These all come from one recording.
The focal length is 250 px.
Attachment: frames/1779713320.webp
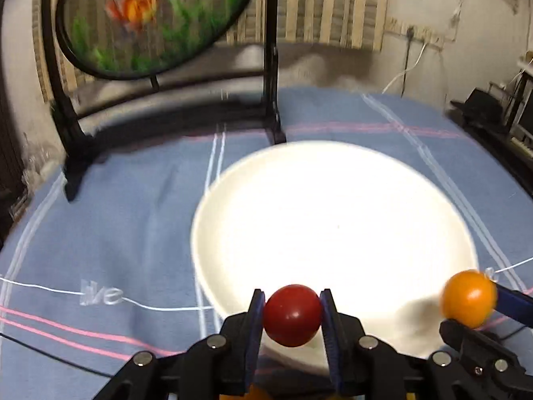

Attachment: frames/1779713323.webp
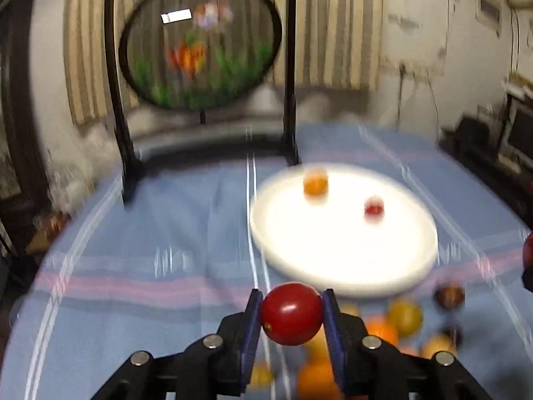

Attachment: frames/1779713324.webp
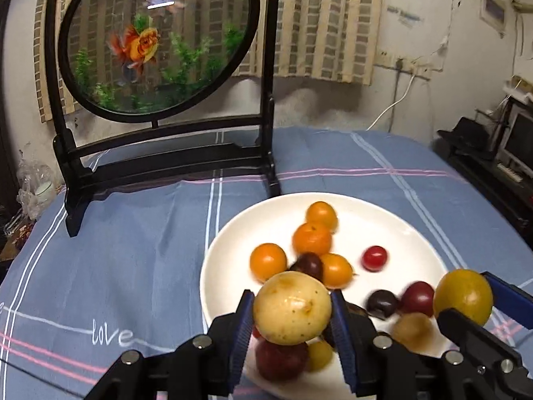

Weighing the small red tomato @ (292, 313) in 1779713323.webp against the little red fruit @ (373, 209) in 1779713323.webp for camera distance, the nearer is the small red tomato.
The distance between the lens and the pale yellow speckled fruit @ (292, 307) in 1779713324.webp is 0.099 m.
